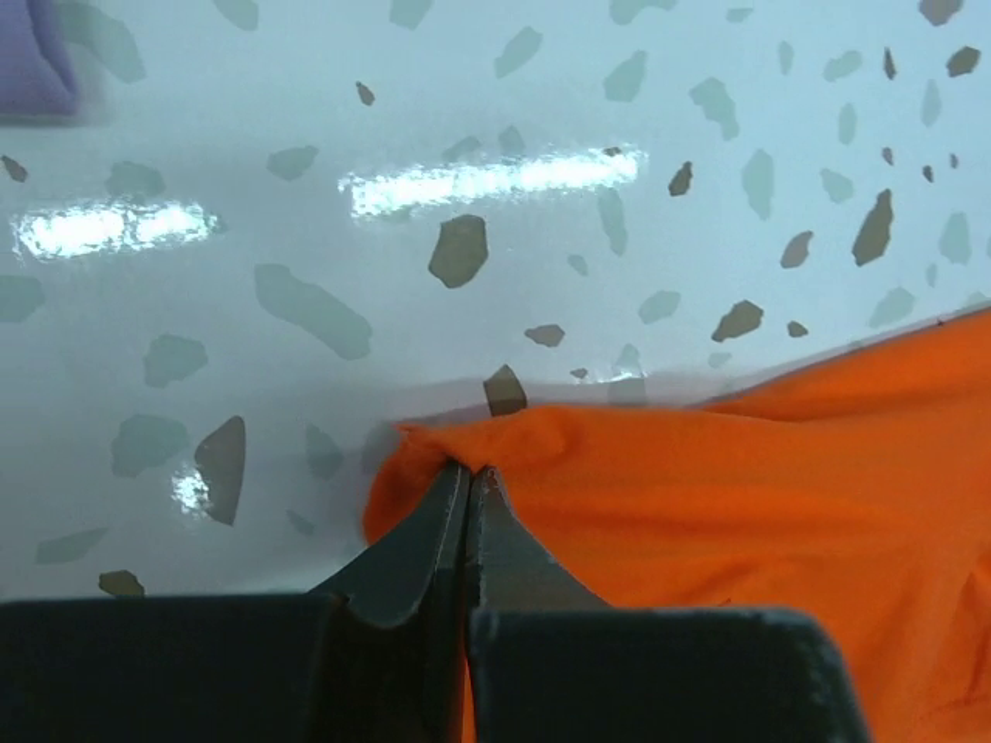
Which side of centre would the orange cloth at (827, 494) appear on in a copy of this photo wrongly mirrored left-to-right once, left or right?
Left

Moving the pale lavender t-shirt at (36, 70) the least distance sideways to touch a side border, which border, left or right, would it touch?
Left

